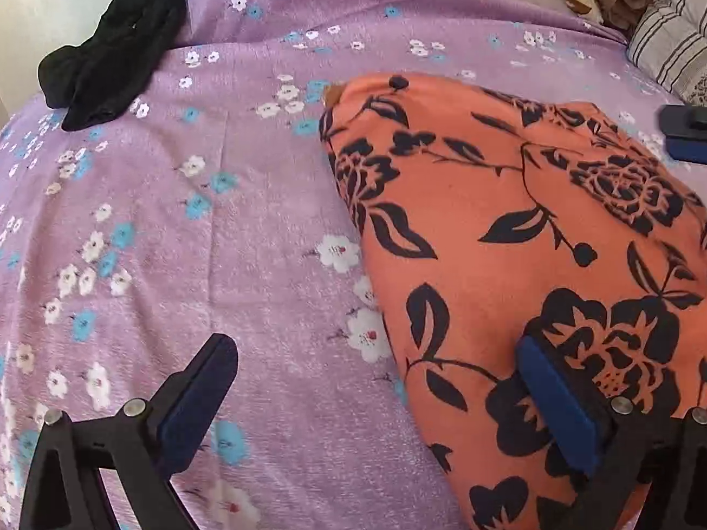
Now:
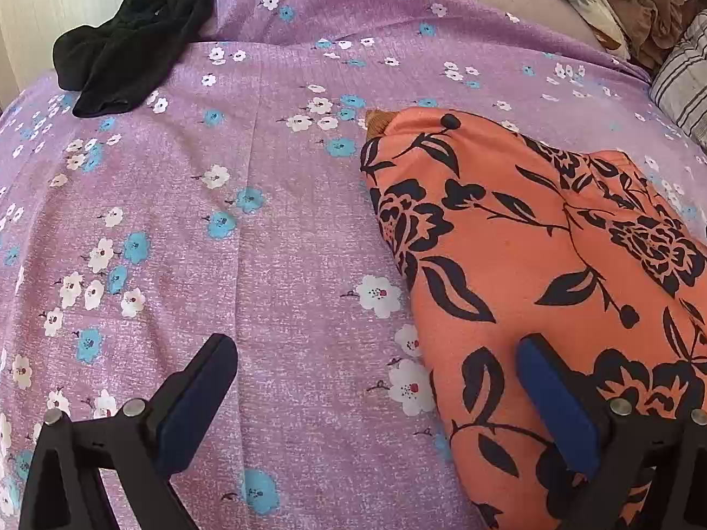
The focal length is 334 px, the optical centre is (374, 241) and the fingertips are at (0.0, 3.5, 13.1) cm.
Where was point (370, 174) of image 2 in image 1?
[327, 141]
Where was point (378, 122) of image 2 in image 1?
[334, 94]
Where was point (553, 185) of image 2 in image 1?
[512, 128]
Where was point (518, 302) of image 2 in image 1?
[460, 240]
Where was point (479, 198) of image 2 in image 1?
[427, 143]
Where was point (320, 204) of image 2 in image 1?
[286, 178]
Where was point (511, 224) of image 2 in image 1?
[457, 167]
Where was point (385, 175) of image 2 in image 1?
[339, 139]
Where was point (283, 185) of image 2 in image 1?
[252, 165]
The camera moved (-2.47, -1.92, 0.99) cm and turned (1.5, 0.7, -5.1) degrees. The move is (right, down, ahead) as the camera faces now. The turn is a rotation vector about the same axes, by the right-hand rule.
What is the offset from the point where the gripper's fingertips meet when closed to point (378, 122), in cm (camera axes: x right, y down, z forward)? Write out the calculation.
Match in image 1: (334, 94)
Lens distortion: too large to triangulate
Estimated depth: about 20.4 cm
Right of the camera: about 0.3 cm
Down from the camera: about -7.7 cm
From the fingertips = (right, down, depth) - fingertips = (0.3, -7.7, 20.4) - (0.0, 3.5, 13.1) = (0.3, -11.2, 7.3) cm
Between the fingers? no
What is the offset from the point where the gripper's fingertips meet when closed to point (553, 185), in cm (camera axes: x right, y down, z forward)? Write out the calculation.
Match in image 1: (512, 128)
Lens distortion: too large to triangulate
Estimated depth: about 17.3 cm
Right of the camera: about 10.5 cm
Down from the camera: about -3.3 cm
From the fingertips = (right, down, depth) - fingertips = (10.5, -3.3, 17.3) - (0.0, 3.5, 13.1) = (10.5, -6.8, 4.2) cm
Between the fingers? no
